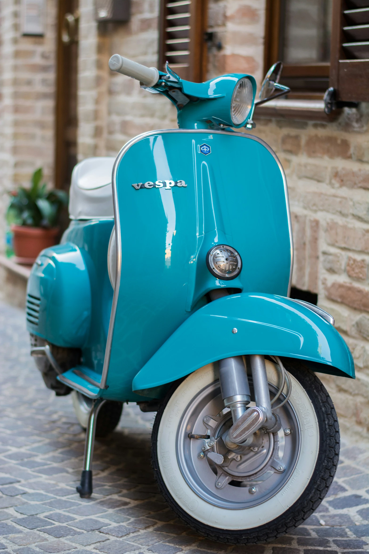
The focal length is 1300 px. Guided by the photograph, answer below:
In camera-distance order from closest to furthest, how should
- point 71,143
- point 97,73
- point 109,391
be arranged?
point 109,391, point 97,73, point 71,143

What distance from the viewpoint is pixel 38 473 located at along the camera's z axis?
5.23 metres

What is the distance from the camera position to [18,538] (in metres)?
4.17

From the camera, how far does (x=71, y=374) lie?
16.7 feet

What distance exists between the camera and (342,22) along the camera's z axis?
230 inches

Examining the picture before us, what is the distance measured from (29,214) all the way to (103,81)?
1.77m

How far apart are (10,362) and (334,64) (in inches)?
134

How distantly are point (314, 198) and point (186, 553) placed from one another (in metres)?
2.78

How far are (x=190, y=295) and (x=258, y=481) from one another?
2.13ft

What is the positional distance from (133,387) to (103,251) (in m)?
0.93

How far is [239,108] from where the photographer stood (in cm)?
444

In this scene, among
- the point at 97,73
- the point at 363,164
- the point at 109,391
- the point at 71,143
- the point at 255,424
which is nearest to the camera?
the point at 255,424

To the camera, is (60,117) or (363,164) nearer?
(363,164)

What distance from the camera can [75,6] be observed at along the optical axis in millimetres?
12392

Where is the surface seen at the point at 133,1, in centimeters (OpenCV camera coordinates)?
(-37, -200, 946)

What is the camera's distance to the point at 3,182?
13374 millimetres

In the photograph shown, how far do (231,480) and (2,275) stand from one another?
858 centimetres

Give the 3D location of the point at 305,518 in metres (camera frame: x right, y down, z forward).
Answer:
(0.36, 0.71, 3.86)

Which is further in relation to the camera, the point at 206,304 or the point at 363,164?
the point at 363,164

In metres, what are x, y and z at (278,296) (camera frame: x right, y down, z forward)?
(0.30, 0.06, 4.15)

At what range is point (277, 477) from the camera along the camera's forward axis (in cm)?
399

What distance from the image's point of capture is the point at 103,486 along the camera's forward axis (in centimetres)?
501

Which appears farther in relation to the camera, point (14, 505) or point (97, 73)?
point (97, 73)
